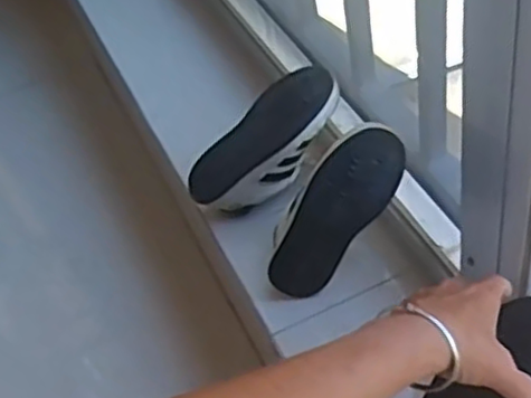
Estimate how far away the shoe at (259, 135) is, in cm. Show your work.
Edge pixels: (331, 75), (201, 206)
Physical span across the line of sight ~ 19.8 cm
Span in pixels = sqrt((331 - 201)**2 + (206 - 75)**2) = 185 px
Focal length ~ 740 px
Distance = focal length * physical span / span in pixels = 740 * 19.8 / 185 = 79.2 cm
